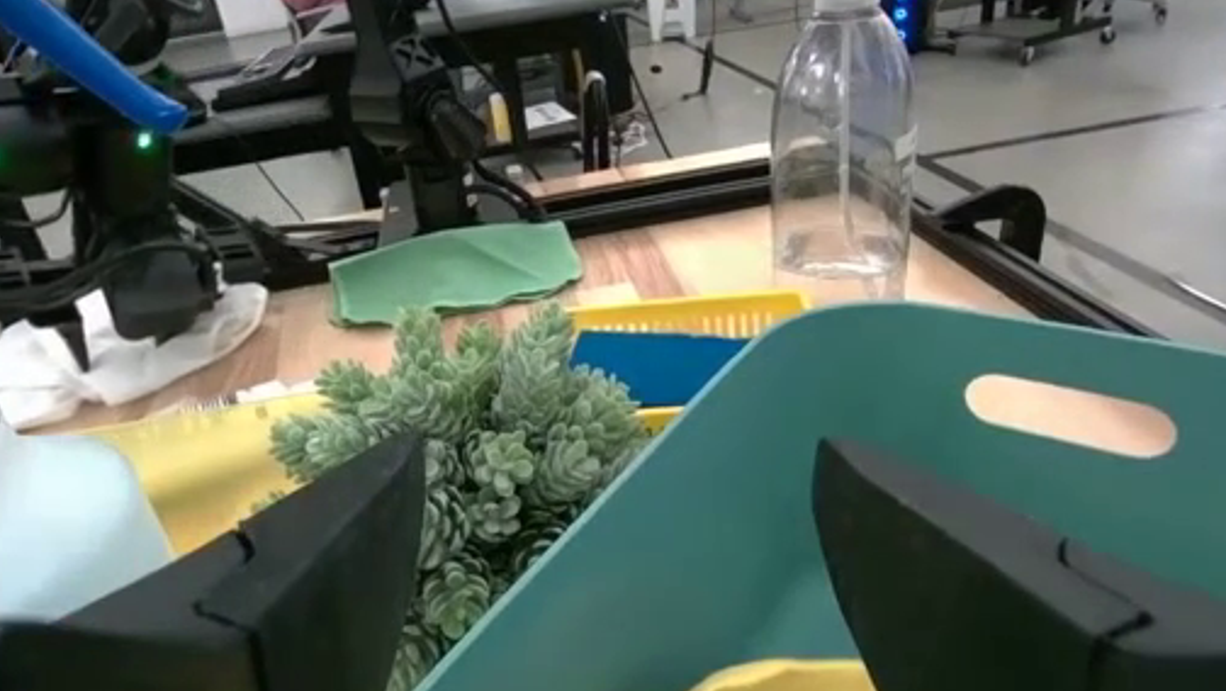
Can you tell me if the small yellow bin seen at x=711, y=315 is right or left of the green cloth seen at x=468, y=268 in this shot? Format: JSON Answer: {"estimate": "right"}
Quick one: in the image, is the teal basket seen at x=675, y=592 right of the green cloth seen at x=468, y=268 or left of it? Format: JSON Answer: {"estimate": "right"}
Considering only the image's vertical axis, to reach the teal basket seen at x=675, y=592, which way does the green cloth seen at x=468, y=268 need to move? Format: JSON Answer: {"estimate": "down"}
To drag the small yellow bin seen at x=711, y=315 across to the teal basket seen at x=675, y=592, does it go up or down in the image? Format: JSON Answer: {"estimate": "down"}
If the robot picked up the blue sponge, which horizontal direction would it need to carry it to reach the green cloth seen at x=468, y=268? Format: JSON Answer: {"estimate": "left"}
